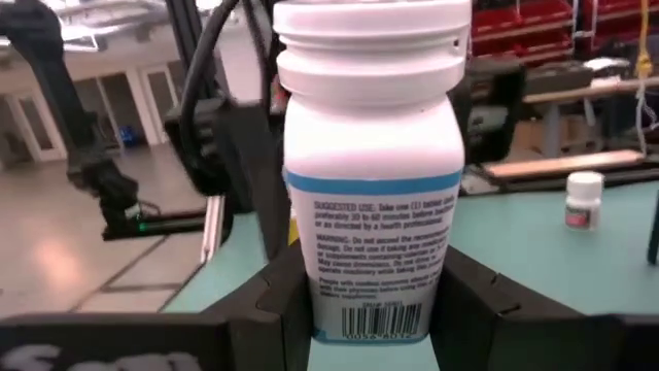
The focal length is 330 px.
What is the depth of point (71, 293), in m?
2.189
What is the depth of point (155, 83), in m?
4.386
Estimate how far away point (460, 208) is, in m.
0.503
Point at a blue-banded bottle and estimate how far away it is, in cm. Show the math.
Location: (372, 176)
Opposite edges: (284, 171), (460, 171)
Size in pixels = 460 - 284 = 176 px
Actual size ≈ 3.5 cm
Depth = focal length · actual size / size in pixels = 330 · 3.5 / 176 = 6.6 cm
